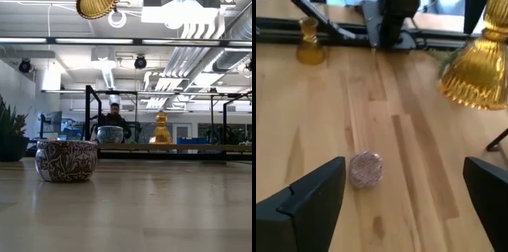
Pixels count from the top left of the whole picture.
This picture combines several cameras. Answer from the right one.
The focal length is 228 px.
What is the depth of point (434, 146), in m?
0.486
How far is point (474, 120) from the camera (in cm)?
55.1
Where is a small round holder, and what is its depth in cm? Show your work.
Position in the image: (366, 168)
Edges: (364, 151), (368, 187)
Size in pixels = √((368 − 364)² + (187 − 151)²) = 36 px
True size ≈ 6.2 cm
Depth = focal length × true size / size in pixels = 228 × 6.2 / 36 = 39.3 cm
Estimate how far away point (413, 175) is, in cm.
44.0
